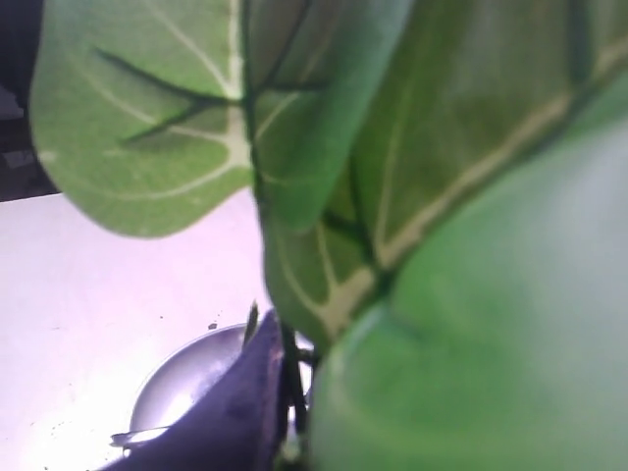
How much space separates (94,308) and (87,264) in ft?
0.305

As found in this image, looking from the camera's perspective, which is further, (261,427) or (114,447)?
(114,447)

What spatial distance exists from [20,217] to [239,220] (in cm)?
29.9

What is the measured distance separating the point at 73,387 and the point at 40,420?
0.111 feet

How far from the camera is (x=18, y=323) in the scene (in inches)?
18.22

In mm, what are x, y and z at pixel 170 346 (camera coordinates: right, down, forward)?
(-127, 118, 434)

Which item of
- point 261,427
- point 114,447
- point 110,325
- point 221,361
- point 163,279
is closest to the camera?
point 261,427

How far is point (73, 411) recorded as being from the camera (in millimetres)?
369

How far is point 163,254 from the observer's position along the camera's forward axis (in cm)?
58.1

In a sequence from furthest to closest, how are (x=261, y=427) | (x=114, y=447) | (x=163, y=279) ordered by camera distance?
(x=163, y=279) → (x=114, y=447) → (x=261, y=427)

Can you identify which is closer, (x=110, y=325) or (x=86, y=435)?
(x=86, y=435)

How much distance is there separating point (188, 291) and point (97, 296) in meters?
0.092

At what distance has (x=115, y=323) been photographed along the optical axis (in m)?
0.464

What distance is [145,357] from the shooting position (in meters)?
0.421

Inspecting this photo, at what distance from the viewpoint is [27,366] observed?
41.2cm

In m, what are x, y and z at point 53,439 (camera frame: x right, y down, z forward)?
(-0.185, 0.160, 0.348)

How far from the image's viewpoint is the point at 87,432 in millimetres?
353

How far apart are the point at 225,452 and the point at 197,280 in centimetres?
48.6

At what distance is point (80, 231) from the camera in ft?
2.080

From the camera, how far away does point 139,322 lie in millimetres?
466

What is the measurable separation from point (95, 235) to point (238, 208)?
0.191m

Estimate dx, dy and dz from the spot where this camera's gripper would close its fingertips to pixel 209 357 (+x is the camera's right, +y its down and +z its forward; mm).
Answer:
(-88, 91, 297)

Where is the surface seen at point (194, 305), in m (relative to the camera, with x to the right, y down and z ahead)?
(-0.119, 0.092, 0.489)

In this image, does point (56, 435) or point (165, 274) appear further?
point (165, 274)

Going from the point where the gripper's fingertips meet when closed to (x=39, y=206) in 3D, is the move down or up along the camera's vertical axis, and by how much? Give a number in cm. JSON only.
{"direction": "up", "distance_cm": 4.4}

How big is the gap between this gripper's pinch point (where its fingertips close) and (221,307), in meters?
0.382

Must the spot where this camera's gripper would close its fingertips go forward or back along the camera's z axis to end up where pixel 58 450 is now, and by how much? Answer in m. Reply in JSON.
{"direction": "forward", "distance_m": 0.219}
